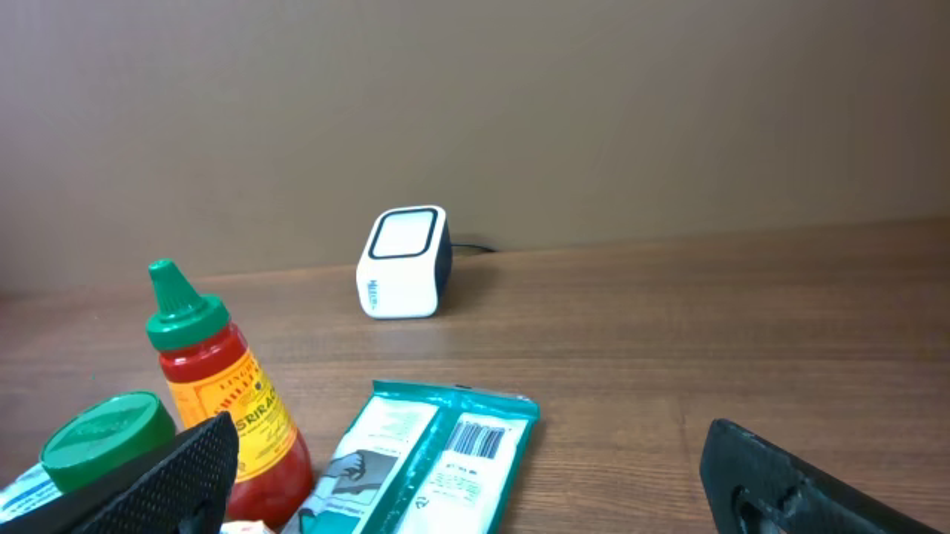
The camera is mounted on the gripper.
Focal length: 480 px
Aligning the claw with the pale green packet at x=417, y=479 in the gripper frame takes 34 millimeters left and 174 millimeters down.
The gap between the jaw tips and the bottle at x=215, y=377 is about 220 millimeters.
Projected onto the approach axis, the distance from the fingertips to the pale green packet at x=417, y=479 comes to 145 millimeters.
